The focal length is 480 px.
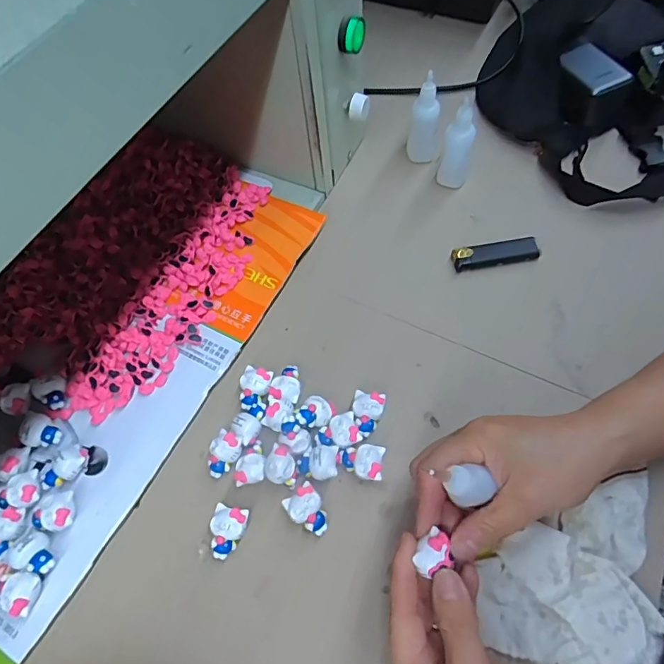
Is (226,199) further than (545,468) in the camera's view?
Yes

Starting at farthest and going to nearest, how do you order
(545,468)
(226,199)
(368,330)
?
(226,199), (368,330), (545,468)

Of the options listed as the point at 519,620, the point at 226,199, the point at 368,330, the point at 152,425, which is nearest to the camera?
the point at 519,620

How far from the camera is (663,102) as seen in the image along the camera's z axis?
0.53 m

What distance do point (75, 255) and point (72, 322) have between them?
7.2 cm

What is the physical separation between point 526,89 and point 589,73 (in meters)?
0.06

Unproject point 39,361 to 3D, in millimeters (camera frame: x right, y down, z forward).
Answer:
(-262, 26, 429)

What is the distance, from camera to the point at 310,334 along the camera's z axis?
43.6 centimetres

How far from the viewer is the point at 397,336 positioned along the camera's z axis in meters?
0.43

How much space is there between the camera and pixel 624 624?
0.30 metres

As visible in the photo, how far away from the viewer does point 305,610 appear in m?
0.33

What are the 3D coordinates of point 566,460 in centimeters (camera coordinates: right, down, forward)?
(13.2, 7.3, 27.0)

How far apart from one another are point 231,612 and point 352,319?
24.8cm

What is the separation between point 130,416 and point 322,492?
6.63 inches

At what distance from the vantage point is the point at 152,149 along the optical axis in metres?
0.51

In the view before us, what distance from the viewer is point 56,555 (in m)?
0.34

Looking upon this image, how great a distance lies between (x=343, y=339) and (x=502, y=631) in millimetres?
247

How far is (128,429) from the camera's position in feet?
1.27

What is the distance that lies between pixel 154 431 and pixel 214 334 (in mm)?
95

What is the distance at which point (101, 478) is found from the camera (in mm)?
371

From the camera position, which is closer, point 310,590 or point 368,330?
point 310,590

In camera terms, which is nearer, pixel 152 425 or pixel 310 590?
pixel 310 590

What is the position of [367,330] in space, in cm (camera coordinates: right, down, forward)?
(3.3, -0.1, 43.5)
